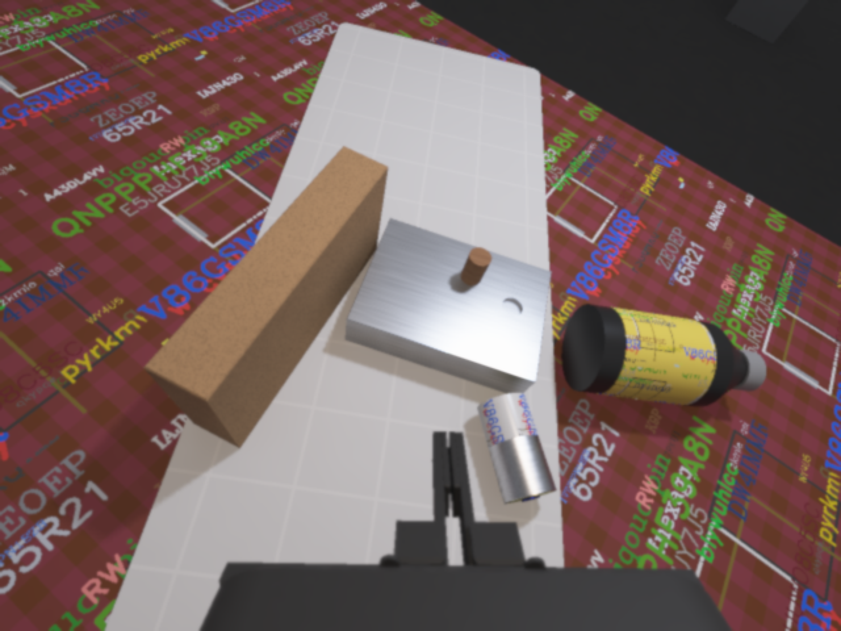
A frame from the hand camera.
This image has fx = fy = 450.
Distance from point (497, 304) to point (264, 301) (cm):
16.4
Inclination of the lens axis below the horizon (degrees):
59
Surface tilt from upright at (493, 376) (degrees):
0
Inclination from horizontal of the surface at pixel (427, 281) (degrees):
0
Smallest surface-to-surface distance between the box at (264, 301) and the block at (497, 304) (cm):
0.5
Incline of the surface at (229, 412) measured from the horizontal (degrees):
90
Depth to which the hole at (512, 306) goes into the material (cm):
0.4
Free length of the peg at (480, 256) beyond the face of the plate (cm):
2.5
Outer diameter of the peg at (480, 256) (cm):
1.6
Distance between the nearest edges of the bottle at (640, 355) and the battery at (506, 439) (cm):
4.1
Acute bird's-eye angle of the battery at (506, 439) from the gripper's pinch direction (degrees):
77
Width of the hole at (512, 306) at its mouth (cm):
1.6
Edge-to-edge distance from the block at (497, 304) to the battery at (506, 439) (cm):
0.7
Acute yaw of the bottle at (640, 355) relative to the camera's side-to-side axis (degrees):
4
